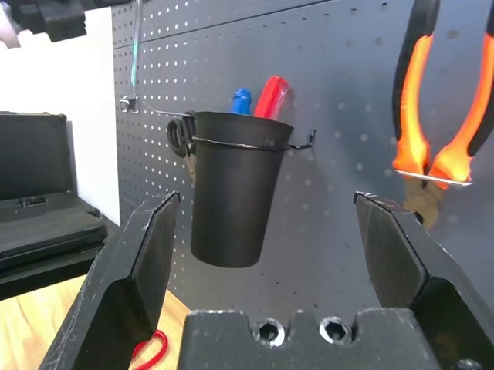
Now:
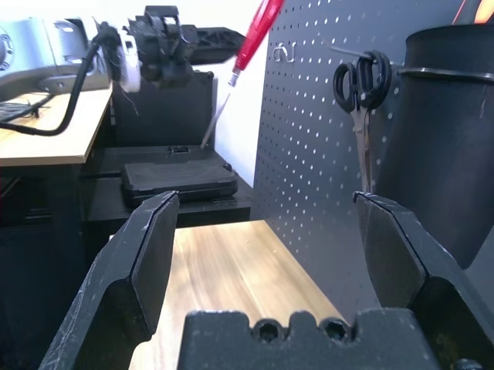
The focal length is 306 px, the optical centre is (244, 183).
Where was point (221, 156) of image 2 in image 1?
[86, 201]
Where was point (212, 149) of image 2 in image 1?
[75, 196]
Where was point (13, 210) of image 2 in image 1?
out of view
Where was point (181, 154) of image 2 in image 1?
[37, 206]
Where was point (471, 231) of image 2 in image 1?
[253, 239]
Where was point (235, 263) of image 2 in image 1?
hidden
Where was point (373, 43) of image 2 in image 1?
[195, 102]
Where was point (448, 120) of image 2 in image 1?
[222, 171]
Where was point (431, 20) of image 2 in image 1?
[226, 90]
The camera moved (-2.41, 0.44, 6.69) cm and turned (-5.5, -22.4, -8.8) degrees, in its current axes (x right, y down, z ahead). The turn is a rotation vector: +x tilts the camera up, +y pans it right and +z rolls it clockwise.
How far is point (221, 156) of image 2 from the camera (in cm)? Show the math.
Match in image 1: (86, 201)
Lens distortion: small
Without the rotation = (86, 201) rotated by (5.5, 22.4, 8.8) degrees = (219, 158)
Shift in x = 219 - 221 = -2 px, too small to triangulate
Estimated depth ≈ 131.9 cm
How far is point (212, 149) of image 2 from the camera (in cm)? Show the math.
Match in image 1: (75, 196)
Lens distortion: small
Without the rotation = (75, 196) rotated by (5.5, 22.4, 8.8) degrees = (211, 152)
Shift in y = 152 - 149 = 3 px, too small to triangulate
Estimated depth ≈ 136.0 cm
